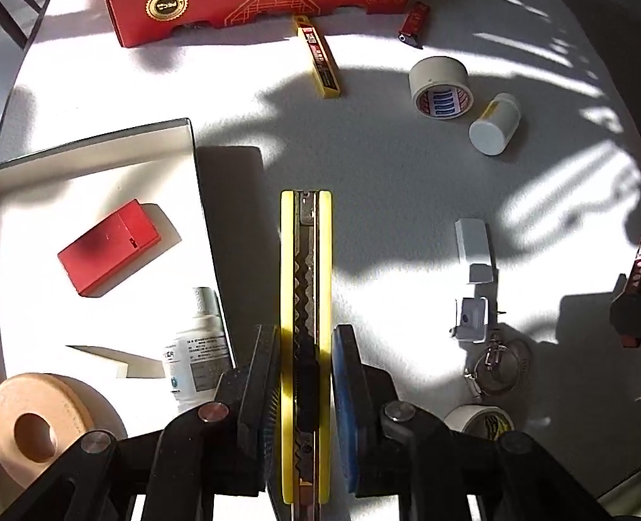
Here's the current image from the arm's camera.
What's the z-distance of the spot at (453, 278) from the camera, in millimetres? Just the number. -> 278
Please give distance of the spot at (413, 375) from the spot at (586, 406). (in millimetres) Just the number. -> 185
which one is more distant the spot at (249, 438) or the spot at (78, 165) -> spot at (78, 165)
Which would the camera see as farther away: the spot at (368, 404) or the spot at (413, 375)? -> spot at (413, 375)
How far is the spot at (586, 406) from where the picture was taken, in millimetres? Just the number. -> 271
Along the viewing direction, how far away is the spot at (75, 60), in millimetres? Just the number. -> 265
